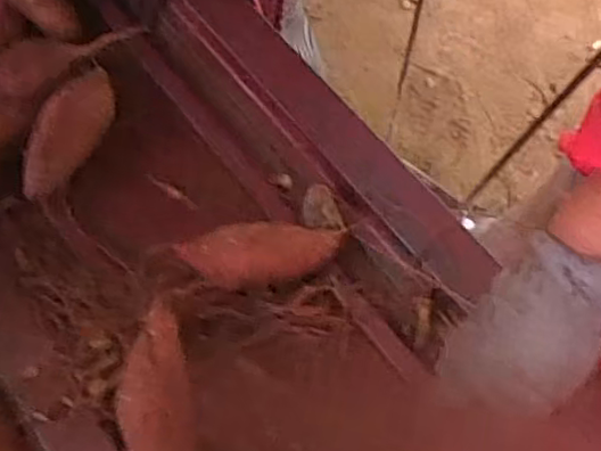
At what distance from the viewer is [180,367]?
511mm

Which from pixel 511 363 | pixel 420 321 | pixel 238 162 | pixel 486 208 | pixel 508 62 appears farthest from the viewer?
pixel 508 62

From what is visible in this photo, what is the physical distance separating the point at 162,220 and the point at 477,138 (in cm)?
103.6

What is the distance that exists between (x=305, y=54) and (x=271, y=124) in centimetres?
38.7

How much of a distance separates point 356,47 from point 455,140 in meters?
0.310

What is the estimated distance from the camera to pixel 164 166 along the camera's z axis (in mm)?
637

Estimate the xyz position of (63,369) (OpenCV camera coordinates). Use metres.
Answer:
(-0.177, 0.107, 0.552)

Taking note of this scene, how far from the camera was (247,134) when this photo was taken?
64.7cm

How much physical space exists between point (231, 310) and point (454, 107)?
1.097 m

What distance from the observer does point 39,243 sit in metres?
0.607

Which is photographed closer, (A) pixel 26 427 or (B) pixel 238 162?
(A) pixel 26 427

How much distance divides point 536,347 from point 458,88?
4.231 ft

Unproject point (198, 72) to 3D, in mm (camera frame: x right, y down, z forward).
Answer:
(-92, -139, 667)

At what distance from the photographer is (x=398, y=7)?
1.650 metres

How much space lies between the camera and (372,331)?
0.558 meters

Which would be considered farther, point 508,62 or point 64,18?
point 508,62

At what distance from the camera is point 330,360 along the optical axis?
54.7 centimetres

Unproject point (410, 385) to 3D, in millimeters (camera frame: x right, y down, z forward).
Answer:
(81, 119, 535)

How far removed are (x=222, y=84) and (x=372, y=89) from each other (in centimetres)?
93.9

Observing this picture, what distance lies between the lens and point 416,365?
542 millimetres

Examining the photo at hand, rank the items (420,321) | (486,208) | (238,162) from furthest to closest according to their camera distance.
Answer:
1. (486,208)
2. (238,162)
3. (420,321)

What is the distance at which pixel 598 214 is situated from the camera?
0.351m
